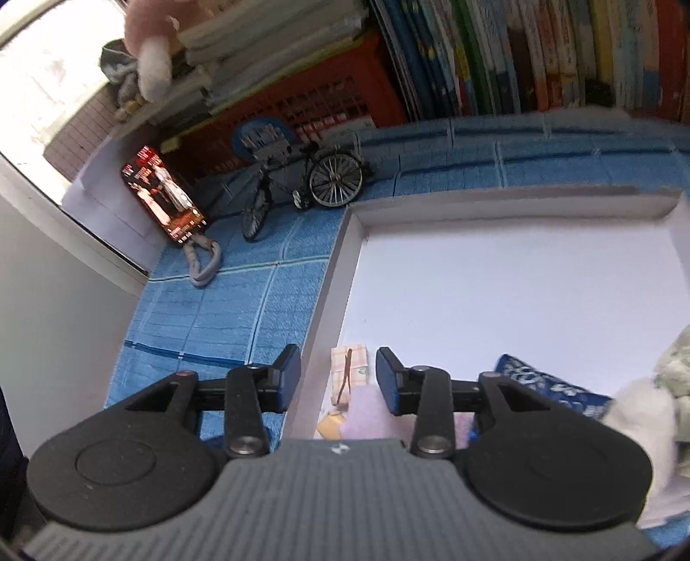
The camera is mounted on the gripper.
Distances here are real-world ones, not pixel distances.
the spot at (535, 313) ↔ the spot at (346, 311) distance: 0.15 m.
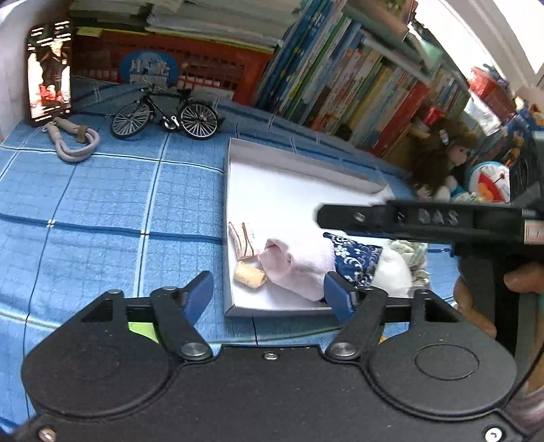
the spot at (467, 80) ↔ the spot at (284, 129) distance: 0.60 m.
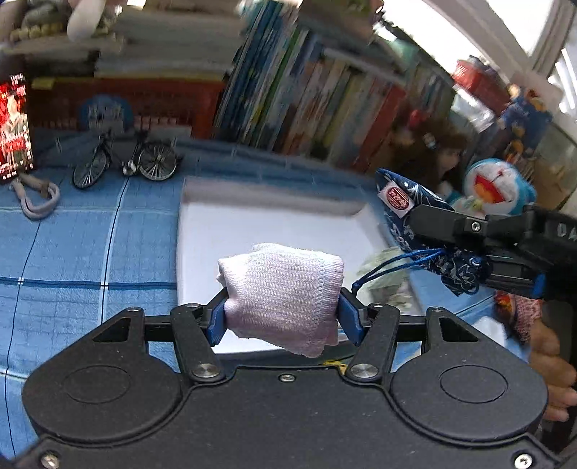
the spot at (351, 147) ↔ the spot at (396, 204) distance: 0.46 m.
